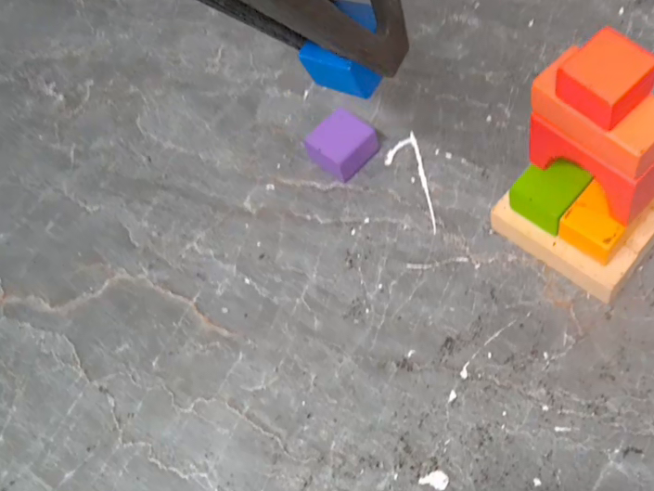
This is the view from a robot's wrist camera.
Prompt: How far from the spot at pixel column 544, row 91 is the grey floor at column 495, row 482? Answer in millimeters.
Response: 162 millimeters

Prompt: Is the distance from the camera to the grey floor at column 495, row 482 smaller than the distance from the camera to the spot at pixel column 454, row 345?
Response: yes

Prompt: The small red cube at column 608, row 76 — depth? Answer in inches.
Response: 9.8 inches

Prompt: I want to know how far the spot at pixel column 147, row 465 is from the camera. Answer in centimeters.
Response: 30.7 centimeters

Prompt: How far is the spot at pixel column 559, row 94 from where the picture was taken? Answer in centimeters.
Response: 26.5 centimeters

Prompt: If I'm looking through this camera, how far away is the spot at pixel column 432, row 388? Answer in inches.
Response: 11.3 inches

